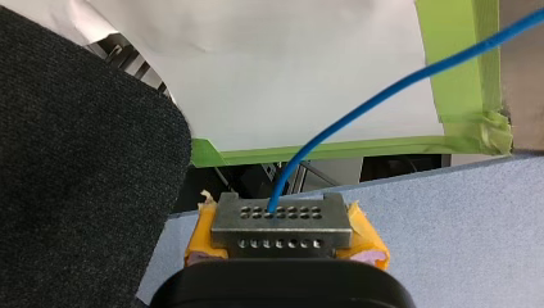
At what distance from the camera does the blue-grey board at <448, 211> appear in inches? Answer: roughly 14.1 in
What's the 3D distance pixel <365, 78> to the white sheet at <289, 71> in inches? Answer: roughly 2.4 in
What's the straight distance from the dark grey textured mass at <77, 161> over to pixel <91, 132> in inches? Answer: roughly 1.2 in
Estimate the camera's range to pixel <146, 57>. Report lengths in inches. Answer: roughly 14.9 in
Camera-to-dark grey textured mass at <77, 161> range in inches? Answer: roughly 13.7 in
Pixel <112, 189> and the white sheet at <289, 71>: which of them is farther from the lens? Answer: pixel <112, 189>
